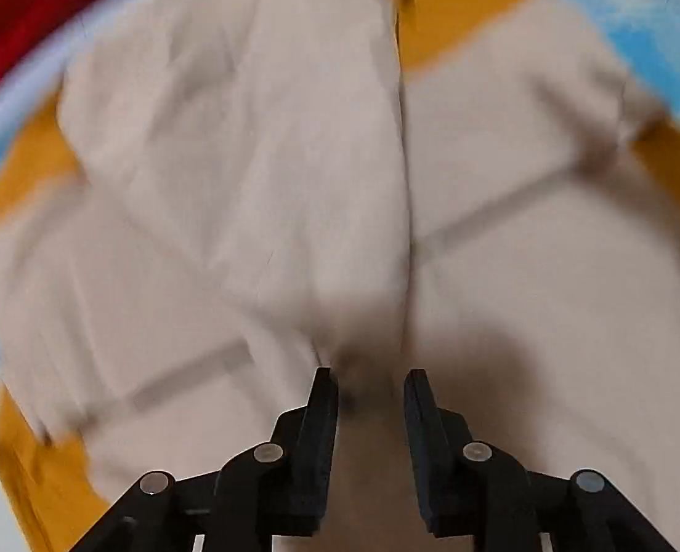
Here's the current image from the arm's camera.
Operator: I want to know how far the spot at pixel (x=634, y=328) is from the camera. Give it in millimeters.
Robot: About 160 millimetres.
Operator: How far do you reckon the spot at pixel (x=634, y=328) is from the spot at pixel (x=560, y=222), in millimeters?
Robot: About 76 millimetres.
Operator: Along the viewing direction, how far away is the spot at pixel (x=312, y=413), in millimeters?
Robot: About 101 millimetres.
